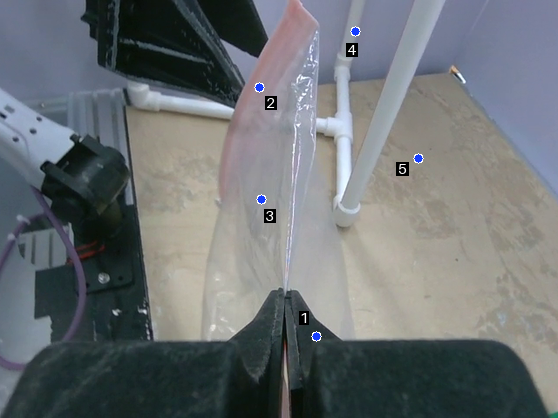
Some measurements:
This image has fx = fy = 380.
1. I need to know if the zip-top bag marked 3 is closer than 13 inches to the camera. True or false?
true
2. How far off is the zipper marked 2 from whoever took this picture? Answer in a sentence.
Along the camera's viewing axis, the zipper marked 2 is 7.0 inches out.
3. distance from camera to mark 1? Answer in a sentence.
Judging by eye, mark 1 is 3.3 inches from the camera.
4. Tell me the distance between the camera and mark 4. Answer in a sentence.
Looking through the camera, mark 4 is about 28.3 inches away.
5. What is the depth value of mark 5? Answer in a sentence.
The camera is separated from mark 5 by 27.1 inches.
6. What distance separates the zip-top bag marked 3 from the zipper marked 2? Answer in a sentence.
Measured point to point, the zip-top bag marked 3 and the zipper marked 2 are 2.1 inches apart.
